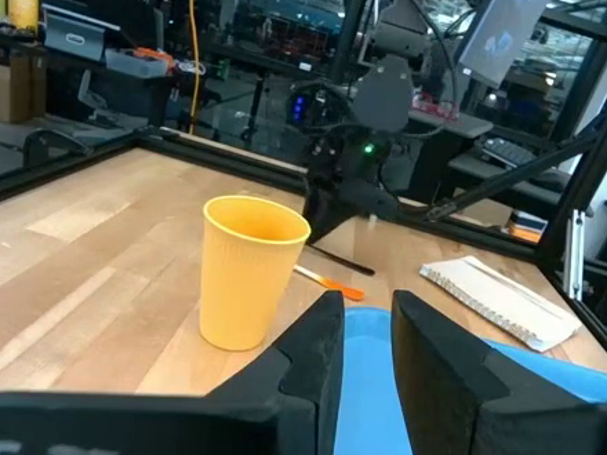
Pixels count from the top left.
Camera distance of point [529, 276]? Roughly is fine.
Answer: 30 in.
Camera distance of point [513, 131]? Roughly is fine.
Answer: 134 in.
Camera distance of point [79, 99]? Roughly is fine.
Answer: 132 in.
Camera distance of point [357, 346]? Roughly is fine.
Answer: 17 in.
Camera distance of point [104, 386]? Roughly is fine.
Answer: 13 in.
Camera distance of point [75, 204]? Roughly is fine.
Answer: 22 in.
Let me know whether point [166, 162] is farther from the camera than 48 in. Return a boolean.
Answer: False
